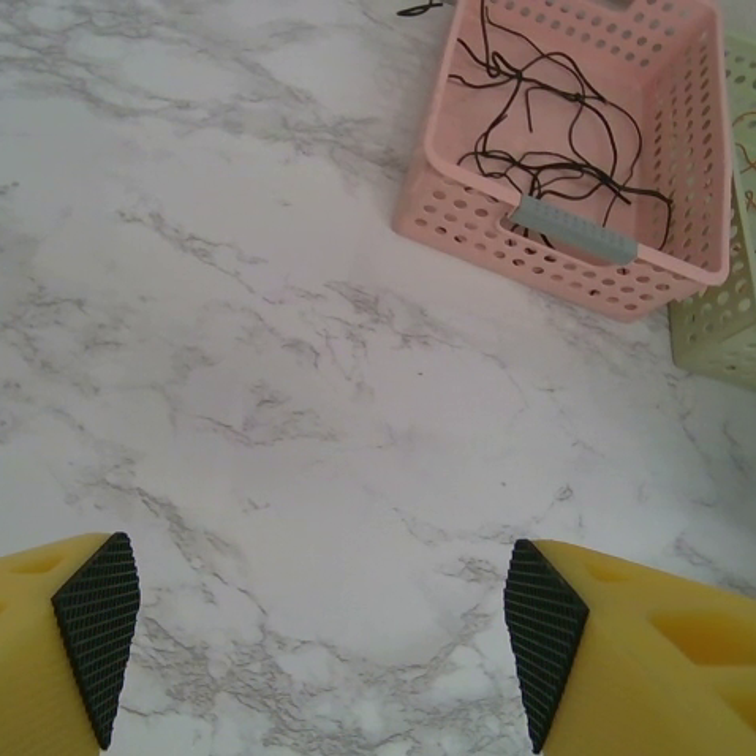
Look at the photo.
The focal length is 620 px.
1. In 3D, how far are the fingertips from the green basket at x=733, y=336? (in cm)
40.8 cm
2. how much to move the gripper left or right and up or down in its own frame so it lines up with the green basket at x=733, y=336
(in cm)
26.3 cm to the right; 9.7 cm down
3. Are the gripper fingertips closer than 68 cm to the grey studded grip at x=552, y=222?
yes
